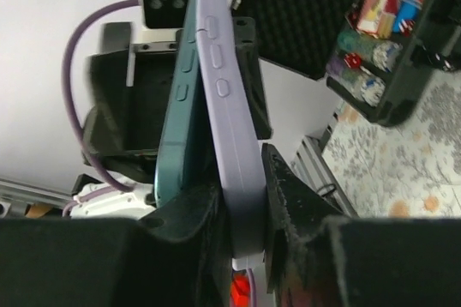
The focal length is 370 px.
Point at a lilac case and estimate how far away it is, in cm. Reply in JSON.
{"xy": [228, 110], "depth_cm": 10.7}
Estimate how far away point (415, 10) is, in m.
0.484
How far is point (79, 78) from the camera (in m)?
0.727
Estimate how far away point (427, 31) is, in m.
0.455
